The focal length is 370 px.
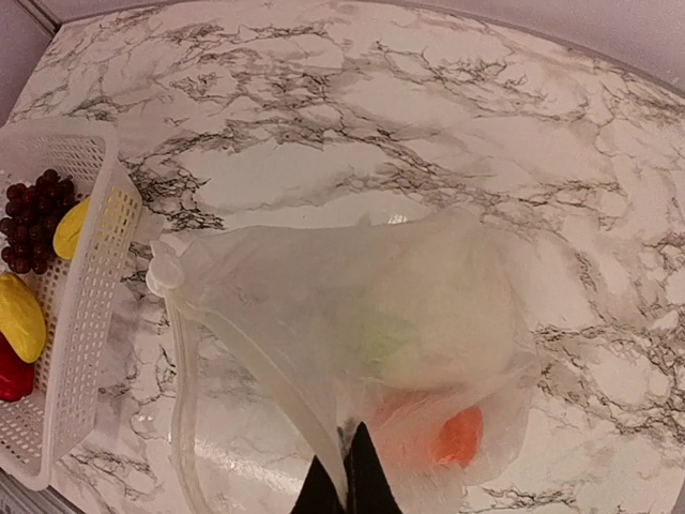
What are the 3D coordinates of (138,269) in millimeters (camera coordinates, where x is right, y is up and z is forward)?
(-204, -16, 350)

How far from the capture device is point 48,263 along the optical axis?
36.1 cm

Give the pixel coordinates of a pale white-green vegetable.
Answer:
(396, 332)

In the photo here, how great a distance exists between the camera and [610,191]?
0.30m

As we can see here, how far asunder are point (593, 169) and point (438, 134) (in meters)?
0.17

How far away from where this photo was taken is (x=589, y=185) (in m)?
0.30

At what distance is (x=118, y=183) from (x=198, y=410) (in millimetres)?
222

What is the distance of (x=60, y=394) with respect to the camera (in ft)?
0.79

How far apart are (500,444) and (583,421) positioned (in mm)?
87

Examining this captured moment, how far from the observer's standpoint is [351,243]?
320 millimetres

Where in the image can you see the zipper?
(287, 398)

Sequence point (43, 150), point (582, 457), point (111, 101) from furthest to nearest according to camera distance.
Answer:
point (111, 101) → point (43, 150) → point (582, 457)

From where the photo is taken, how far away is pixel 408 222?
31.8cm

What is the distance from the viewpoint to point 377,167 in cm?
33.6

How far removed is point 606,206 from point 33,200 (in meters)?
0.62

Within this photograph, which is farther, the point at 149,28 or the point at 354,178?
the point at 149,28

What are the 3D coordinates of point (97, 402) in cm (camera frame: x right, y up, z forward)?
(-25.8, -16.2, 32.6)

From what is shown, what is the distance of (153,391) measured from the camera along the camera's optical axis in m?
0.32

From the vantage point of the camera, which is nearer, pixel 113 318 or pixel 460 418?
pixel 460 418

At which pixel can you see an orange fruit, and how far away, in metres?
(460, 434), 0.253 metres
